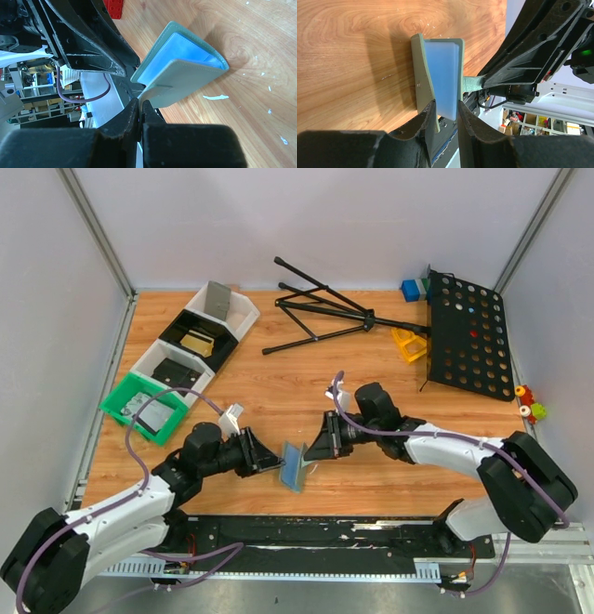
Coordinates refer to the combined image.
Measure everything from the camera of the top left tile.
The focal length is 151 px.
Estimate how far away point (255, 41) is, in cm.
13.8
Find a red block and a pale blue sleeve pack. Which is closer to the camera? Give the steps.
Red block: at (114, 7), depth: about 34.0 cm
Pale blue sleeve pack: at (174, 53), depth: about 17.3 cm
Compare the depths: 17.3 < 34.0
Answer: pale blue sleeve pack
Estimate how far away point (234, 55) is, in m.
0.156
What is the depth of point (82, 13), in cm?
18.6
